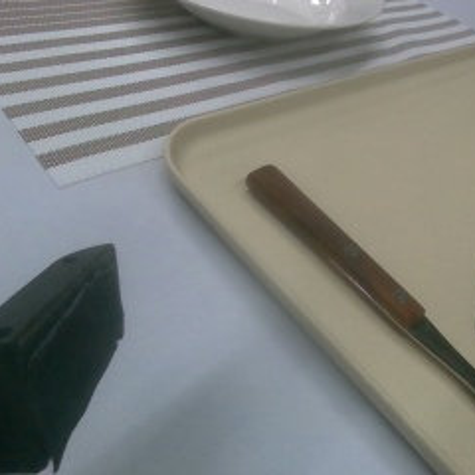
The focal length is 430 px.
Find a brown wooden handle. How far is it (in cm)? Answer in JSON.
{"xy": [274, 189], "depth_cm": 20.2}
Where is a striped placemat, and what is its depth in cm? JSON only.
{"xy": [97, 70], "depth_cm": 26.5}
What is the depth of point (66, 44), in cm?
28.0
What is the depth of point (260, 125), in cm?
25.0
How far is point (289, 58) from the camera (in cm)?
32.5
